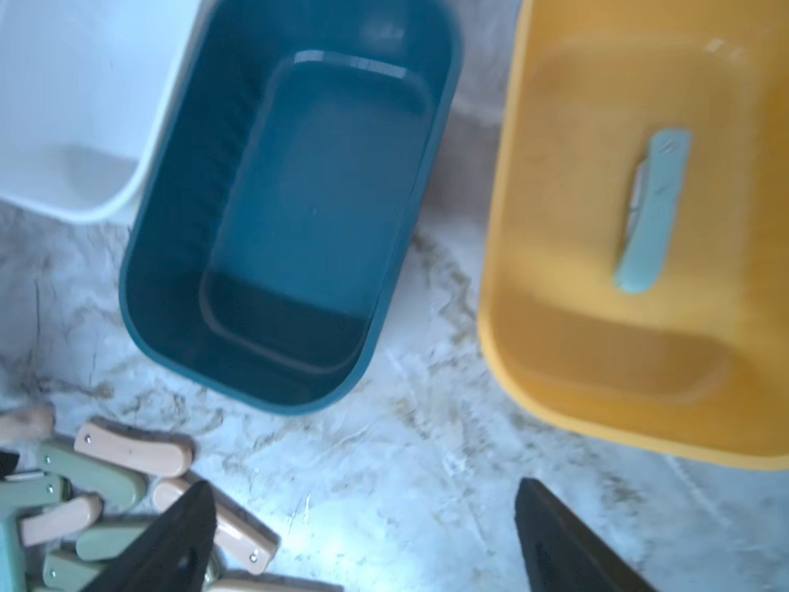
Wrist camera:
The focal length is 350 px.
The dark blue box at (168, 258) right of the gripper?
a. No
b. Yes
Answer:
a
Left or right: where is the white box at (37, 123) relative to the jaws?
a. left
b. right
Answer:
a
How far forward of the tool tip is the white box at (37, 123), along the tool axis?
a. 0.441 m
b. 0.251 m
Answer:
b
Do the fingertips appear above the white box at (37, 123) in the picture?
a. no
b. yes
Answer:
a
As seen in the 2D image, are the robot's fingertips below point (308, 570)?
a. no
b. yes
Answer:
a
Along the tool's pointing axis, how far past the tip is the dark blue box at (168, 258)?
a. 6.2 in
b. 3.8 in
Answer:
a
